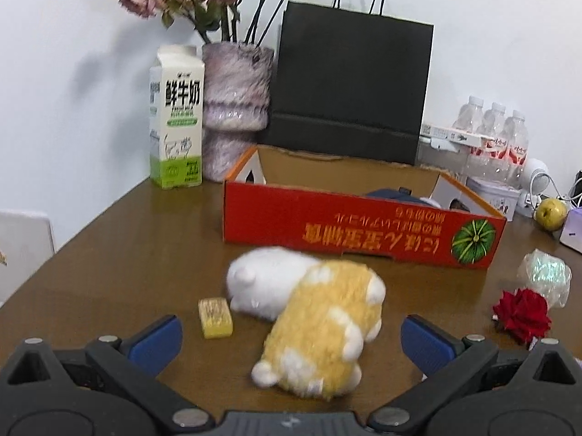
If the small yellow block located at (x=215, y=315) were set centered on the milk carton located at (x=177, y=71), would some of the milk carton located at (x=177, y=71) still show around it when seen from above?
Yes

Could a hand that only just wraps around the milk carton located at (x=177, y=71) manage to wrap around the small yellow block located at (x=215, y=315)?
Yes

